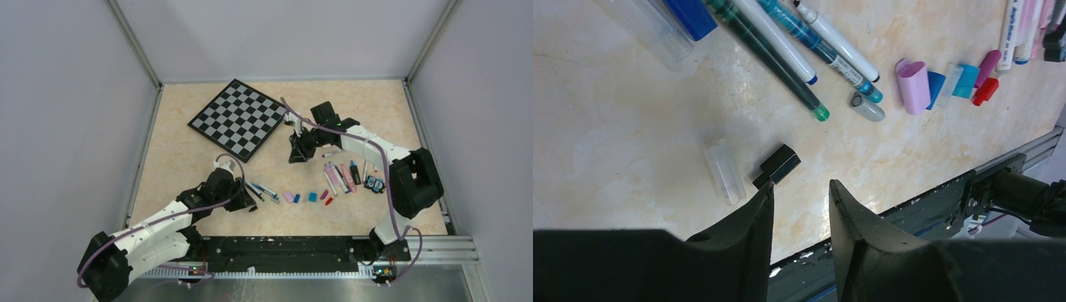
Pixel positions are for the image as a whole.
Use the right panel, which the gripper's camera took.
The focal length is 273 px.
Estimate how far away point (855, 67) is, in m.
0.183
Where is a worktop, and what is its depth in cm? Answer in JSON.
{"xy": [608, 126], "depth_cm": 12.2}
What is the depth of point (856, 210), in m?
0.100
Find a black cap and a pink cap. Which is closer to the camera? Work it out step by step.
Black cap: at (777, 166), depth ≈ 17.3 cm
Pink cap: at (913, 86), depth ≈ 21.1 cm
Compare the depths: 17.3 < 21.1
Closer to the camera: black cap
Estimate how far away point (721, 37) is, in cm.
13.5
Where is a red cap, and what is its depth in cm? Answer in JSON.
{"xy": [985, 90], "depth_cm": 30.2}
